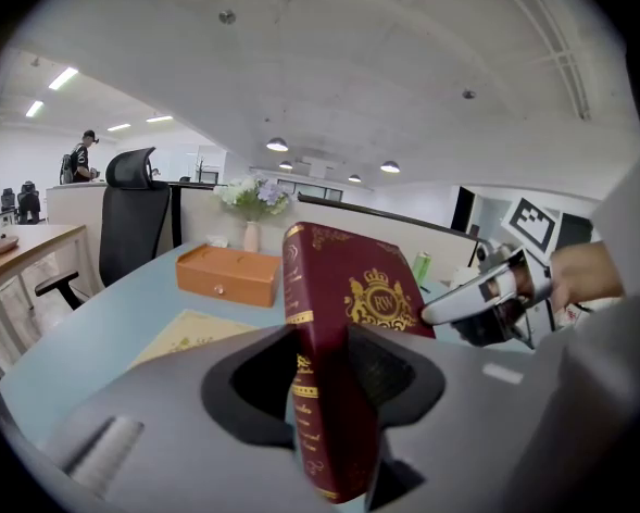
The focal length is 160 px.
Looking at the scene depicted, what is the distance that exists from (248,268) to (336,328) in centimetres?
31.0

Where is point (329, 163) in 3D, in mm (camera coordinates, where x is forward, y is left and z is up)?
(5830, -403, 3641)

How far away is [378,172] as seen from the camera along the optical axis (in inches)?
237.00

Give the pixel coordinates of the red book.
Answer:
[330,405]

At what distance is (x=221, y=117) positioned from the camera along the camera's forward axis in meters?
2.43

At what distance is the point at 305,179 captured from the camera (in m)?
6.62

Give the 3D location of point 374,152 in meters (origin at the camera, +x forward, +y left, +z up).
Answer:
(4.824, -1.885, 3.516)

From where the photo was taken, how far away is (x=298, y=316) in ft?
0.38

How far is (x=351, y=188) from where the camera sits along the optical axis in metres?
7.00

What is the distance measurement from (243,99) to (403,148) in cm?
461.9

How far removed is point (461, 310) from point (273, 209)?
589 millimetres

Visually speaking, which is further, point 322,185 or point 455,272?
point 322,185

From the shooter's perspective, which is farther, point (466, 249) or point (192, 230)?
point (466, 249)

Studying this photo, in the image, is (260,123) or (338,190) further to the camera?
(338,190)

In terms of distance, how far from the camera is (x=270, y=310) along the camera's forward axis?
1.154 feet

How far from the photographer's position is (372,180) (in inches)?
255.60

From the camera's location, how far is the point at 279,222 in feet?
2.20

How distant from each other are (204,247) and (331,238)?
439 mm
